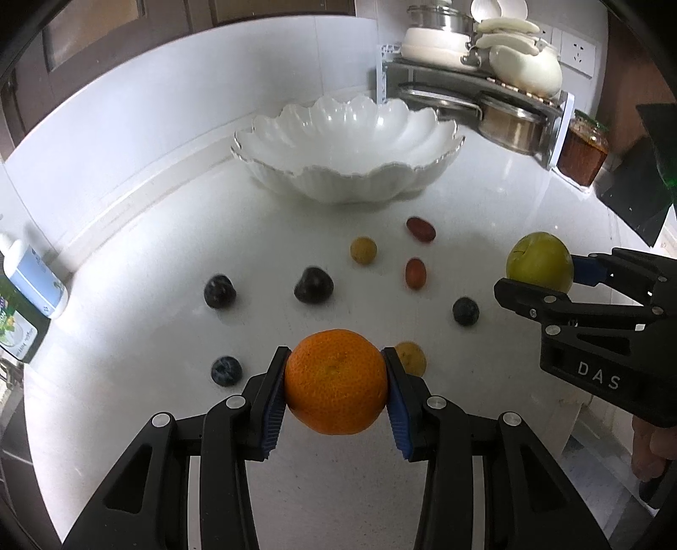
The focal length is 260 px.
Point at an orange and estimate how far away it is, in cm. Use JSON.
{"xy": [334, 373], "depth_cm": 8.9}
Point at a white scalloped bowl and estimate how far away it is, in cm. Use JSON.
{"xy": [330, 151], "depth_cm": 34.0}
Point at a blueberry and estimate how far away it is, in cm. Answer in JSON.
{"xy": [227, 369], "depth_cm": 15.8}
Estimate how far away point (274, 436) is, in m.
0.074
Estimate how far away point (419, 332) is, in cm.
17.8
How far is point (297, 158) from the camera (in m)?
0.331
